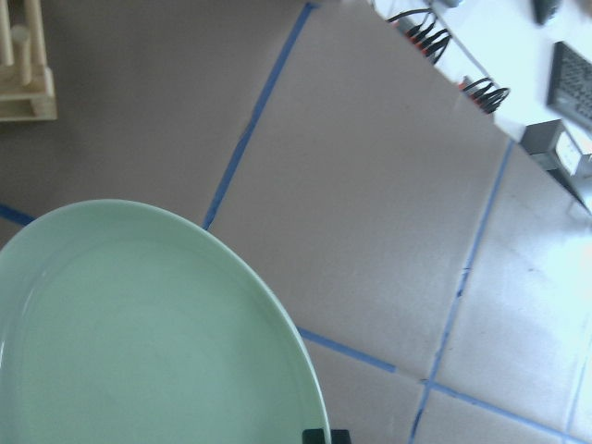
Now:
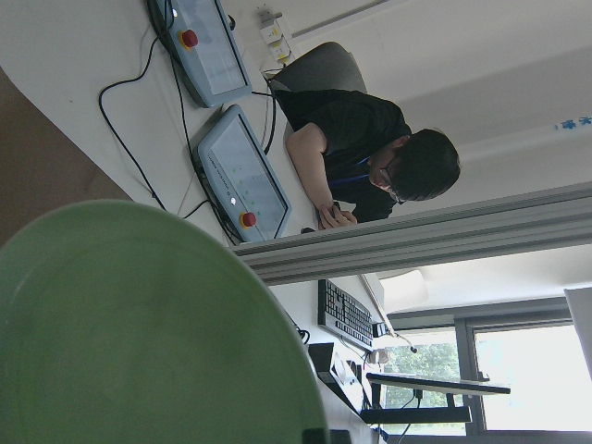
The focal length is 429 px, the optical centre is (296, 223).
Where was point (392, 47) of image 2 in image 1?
out of view
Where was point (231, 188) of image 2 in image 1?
out of view
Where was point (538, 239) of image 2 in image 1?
out of view
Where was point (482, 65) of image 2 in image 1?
out of view
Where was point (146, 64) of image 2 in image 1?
out of view
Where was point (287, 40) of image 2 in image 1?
out of view
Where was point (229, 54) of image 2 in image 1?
out of view
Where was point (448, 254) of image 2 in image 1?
out of view
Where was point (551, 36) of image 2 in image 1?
out of view
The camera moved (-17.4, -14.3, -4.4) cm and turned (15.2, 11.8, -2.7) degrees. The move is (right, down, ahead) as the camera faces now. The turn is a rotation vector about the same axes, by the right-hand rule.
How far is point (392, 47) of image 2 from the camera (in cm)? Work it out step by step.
In image 1: out of view, so can't triangulate
Estimated depth: about 240.5 cm
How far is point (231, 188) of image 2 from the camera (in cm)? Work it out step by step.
In image 1: out of view, so can't triangulate
Estimated depth: about 87.8 cm
